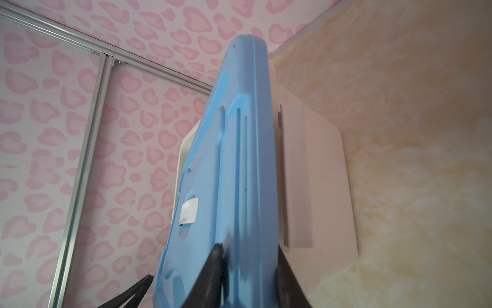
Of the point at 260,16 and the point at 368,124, the point at 368,124 is lower.
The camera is 0.253 meters above the table.
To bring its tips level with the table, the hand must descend 0.198 meters.
